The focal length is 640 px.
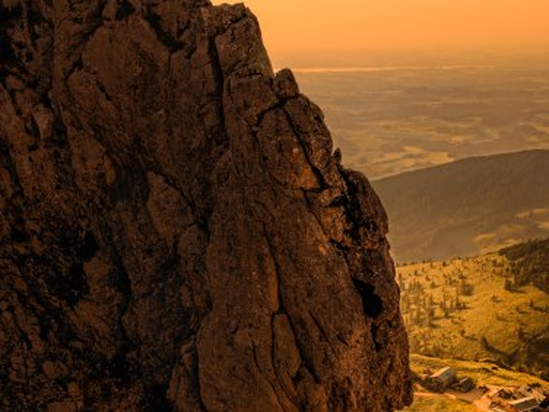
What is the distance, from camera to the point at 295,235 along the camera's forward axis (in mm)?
29592

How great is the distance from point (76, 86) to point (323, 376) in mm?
17736

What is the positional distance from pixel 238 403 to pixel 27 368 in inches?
380

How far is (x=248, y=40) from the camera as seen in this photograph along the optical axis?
3206 centimetres

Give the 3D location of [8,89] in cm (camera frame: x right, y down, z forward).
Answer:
(-1176, -555, 3370)

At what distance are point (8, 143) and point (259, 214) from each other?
12204 millimetres

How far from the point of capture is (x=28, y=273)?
33057mm

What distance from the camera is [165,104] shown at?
32.4 meters

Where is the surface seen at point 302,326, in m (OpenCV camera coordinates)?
(1.62, 5.34, 29.60)

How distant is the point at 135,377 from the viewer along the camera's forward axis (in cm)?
3203

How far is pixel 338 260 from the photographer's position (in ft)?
97.8

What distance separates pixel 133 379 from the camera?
32.0 metres

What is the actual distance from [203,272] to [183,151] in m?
5.83

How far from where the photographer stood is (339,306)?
29489 millimetres

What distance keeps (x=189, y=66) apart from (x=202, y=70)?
71 cm

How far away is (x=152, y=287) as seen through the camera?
1261 inches

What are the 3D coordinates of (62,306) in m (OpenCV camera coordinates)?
(-9.03, 4.45, 32.76)

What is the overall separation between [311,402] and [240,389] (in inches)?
127
